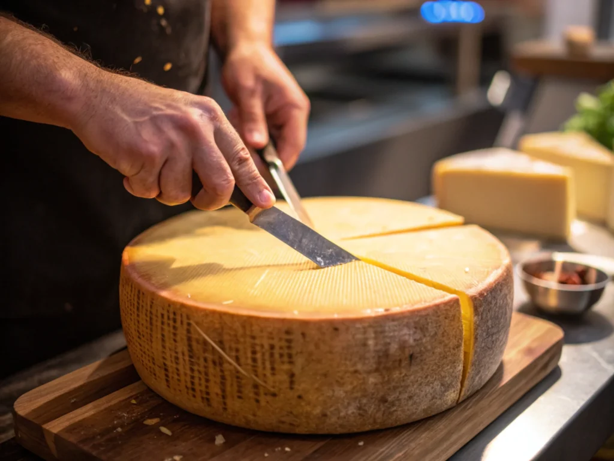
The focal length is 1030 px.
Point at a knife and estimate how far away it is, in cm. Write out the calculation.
Position in the image: (286, 229)
Edge pixels: (192, 177), (357, 260)
Apparent size = √((357 − 192)² + (260 − 177)²) = 185 px
True size ≈ 15.5 cm
Depth = focal length × true size / apparent size = 1030 × 15.5 / 185 = 86.3 cm
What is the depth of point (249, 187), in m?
0.838
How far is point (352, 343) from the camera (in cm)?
76.4
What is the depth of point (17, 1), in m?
0.911
